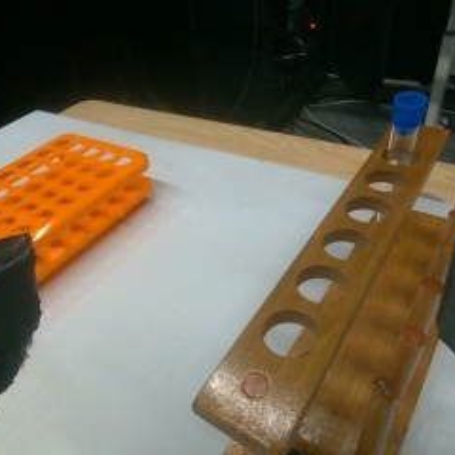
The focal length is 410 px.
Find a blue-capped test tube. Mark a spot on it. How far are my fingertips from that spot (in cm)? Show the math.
Where the fingertips would meet: at (227, 250), depth ≈ 11.2 cm
Blue-capped test tube: at (412, 99), depth ≈ 22.1 cm
Ahead = object depth - fingertip depth = 22.1 - 11.2 = 10.9 cm
Right of the fingertips ≈ 10.9 cm
Down from the fingertips ≈ -7.5 cm
Straight-line distance = √(ahead² + right² + down²) = √(10.9² + 10.9² + (-7.5)²) = 17.1 cm
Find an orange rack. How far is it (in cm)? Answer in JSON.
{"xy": [59, 194], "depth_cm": 34.5}
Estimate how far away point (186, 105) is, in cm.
164.3
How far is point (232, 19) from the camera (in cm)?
143.0
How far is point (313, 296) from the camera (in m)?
0.28
